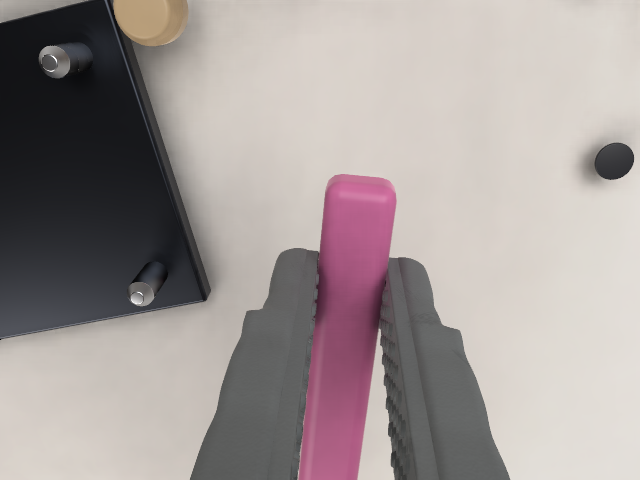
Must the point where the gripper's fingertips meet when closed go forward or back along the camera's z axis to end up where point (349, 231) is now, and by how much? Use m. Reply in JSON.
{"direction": "back", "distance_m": 0.020}

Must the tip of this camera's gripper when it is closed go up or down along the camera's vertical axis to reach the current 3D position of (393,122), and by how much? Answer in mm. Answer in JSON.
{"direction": "up", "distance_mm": 63}

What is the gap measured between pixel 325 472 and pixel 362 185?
0.288ft

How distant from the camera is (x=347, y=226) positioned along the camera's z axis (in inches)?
5.80

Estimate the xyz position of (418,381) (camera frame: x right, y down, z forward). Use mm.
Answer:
(18, 26, 110)

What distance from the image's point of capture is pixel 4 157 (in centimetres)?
26.4

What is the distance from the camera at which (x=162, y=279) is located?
10.77 inches

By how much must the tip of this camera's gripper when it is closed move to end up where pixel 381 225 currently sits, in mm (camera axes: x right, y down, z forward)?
(7, -15, -21)

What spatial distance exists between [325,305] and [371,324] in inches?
0.52

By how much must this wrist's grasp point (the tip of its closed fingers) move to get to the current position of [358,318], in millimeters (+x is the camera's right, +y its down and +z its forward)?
(2, 9, -11)

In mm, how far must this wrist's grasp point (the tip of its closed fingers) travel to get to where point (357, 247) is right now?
21

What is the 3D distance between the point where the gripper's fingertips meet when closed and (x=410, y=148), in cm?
11.6

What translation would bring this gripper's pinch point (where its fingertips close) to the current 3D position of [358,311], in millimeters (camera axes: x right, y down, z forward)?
(2, 7, -12)

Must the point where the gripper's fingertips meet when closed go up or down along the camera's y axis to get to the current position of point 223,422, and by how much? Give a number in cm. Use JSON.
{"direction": "down", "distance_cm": 1.8}

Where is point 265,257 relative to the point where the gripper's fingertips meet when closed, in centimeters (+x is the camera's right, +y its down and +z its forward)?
(-3.5, -0.3, 12.2)

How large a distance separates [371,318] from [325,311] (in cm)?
1.2

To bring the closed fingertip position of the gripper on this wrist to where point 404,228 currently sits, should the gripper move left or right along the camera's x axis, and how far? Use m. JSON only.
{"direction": "right", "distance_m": 0.031}

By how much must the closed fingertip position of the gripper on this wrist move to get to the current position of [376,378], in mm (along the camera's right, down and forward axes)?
(21, 61, 144)

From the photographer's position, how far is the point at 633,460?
32.4 centimetres

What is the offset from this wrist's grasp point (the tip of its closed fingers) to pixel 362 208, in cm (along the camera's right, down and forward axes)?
(0.2, -1.9, -2.2)
